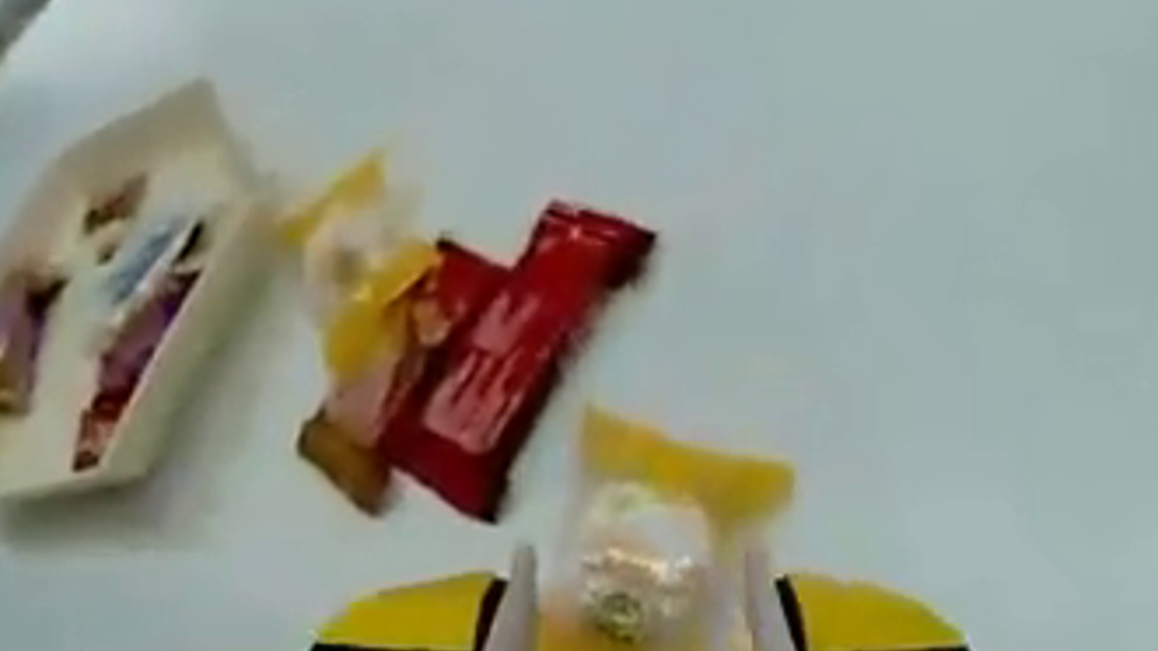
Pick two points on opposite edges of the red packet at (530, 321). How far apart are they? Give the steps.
Real size ≈ 9.2 cm
Opposite edges: (433, 487), (595, 212)
Size in pixels = sqrt((595 - 433)^2 + (487 - 212)^2) = 319 px
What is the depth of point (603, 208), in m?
0.236
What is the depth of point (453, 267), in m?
0.213
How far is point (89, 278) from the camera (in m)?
0.275
